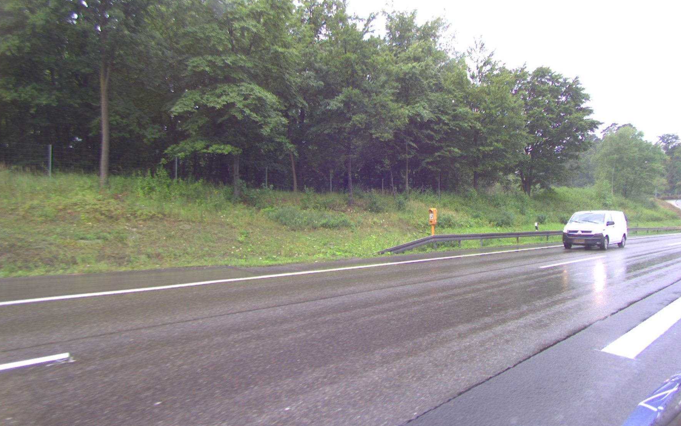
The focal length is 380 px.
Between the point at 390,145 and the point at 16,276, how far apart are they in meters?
23.0

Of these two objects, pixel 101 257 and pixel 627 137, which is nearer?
pixel 101 257

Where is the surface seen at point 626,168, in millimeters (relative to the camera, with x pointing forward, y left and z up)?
(57065, -43205, 6384)

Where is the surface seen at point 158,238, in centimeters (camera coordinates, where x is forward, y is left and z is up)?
(1263, 600, -80)

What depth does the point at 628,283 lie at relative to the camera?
8617 millimetres

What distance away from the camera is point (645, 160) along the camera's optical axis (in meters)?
60.7

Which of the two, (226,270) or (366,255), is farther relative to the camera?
(366,255)

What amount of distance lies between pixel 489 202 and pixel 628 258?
770 inches

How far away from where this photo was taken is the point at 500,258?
13.8 meters

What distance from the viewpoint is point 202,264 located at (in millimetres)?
11811

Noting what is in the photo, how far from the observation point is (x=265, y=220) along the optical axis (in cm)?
1635

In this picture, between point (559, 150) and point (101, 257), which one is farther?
point (559, 150)

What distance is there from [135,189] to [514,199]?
3060cm

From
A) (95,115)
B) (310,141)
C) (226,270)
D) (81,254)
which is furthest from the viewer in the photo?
(310,141)

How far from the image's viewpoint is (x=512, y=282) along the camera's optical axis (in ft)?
28.4

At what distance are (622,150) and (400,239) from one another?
2357 inches

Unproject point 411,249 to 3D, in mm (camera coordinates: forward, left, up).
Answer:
(17149, -3230, -1592)

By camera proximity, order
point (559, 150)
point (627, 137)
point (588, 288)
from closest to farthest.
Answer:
point (588, 288), point (559, 150), point (627, 137)

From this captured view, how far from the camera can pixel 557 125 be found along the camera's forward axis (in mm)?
38484

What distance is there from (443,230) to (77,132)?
20.4 m

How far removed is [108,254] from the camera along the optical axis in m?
11.2

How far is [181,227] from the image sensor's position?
1361 cm

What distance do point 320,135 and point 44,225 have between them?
15.9 m
